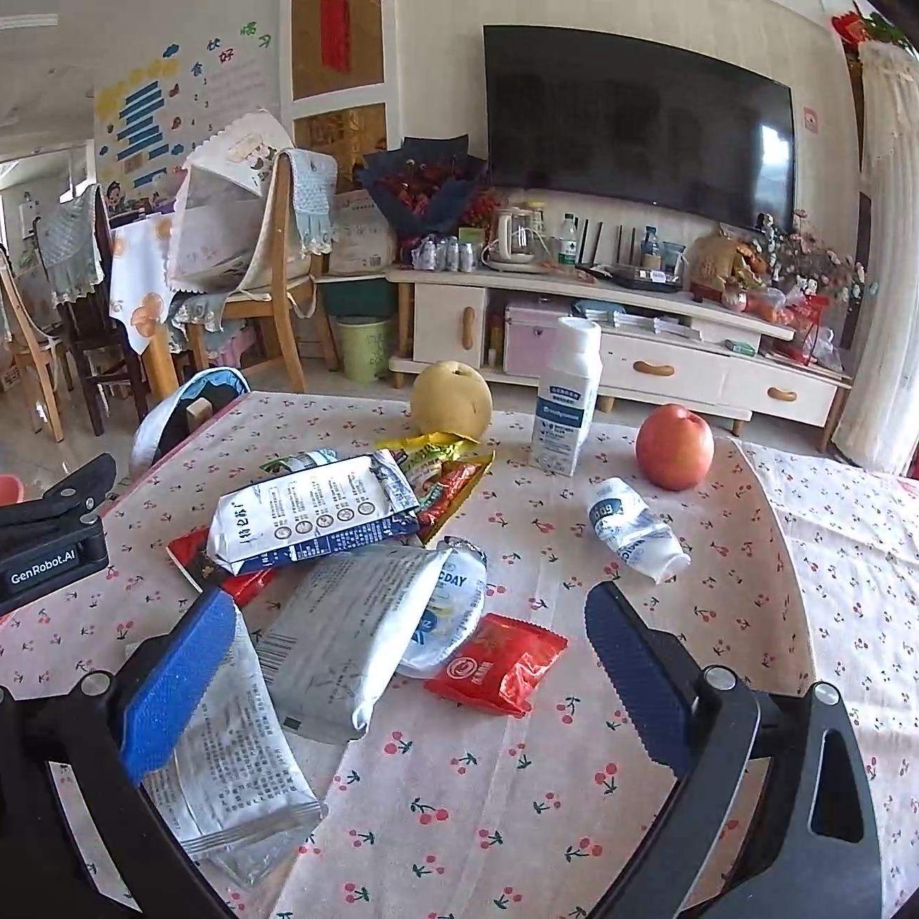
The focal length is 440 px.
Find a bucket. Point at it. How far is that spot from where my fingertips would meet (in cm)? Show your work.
Where the fingertips would meet: at (417, 588), depth ≈ 12.9 cm
Bucket: at (365, 339), depth ≈ 156.7 cm
Forward = object depth - fingertip depth = 156.7 - 12.9 = 143.8 cm
Right of the fingertips ≈ -18.0 cm
Down from the fingertips ≈ -51.4 cm
Straight-line distance = √(forward² + right² + down²) = √(143.8² + (-18.0)² + (-51.4)²) = 153.8 cm
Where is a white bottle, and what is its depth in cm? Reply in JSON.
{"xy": [570, 381], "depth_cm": 33.1}
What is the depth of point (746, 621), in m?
0.224
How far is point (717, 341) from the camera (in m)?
1.165
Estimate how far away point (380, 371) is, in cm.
164.6
